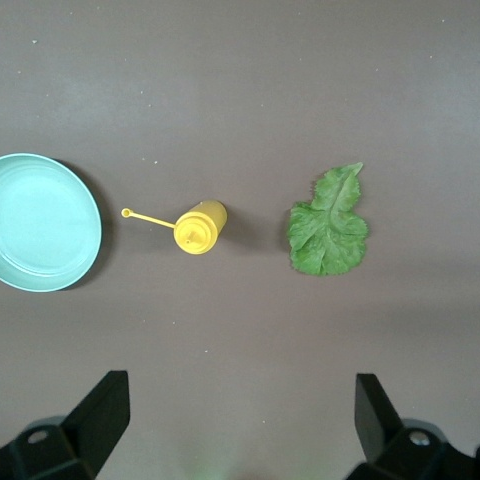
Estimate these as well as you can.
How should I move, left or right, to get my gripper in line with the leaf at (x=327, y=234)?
right
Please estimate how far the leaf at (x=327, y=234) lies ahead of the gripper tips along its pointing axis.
roughly 15.4 in
